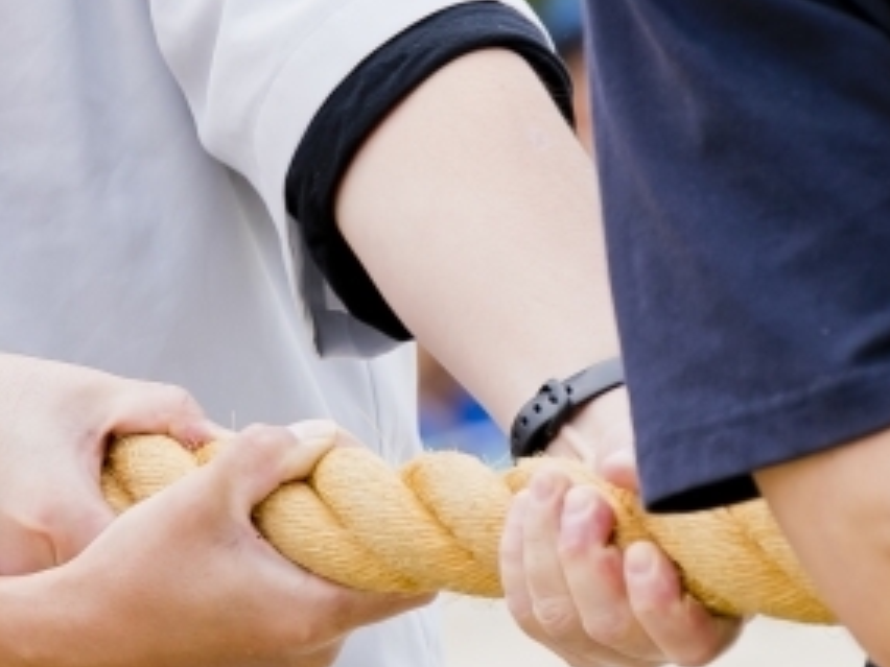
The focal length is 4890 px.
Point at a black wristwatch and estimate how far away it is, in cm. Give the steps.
Location: (562, 405)
Edges: (509, 449), (618, 361)
Apparent span = √((618 − 509)² + (449 − 361)²) = 140 px
Physical span ≈ 5.2 cm
Distance = focal length × physical span / apparent span = 4890 × 5.2 / 140 = 181.6 cm
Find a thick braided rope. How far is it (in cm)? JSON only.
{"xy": [293, 518], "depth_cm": 177.7}
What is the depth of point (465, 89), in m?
1.894
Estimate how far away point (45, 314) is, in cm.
199.5
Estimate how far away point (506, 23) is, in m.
1.918
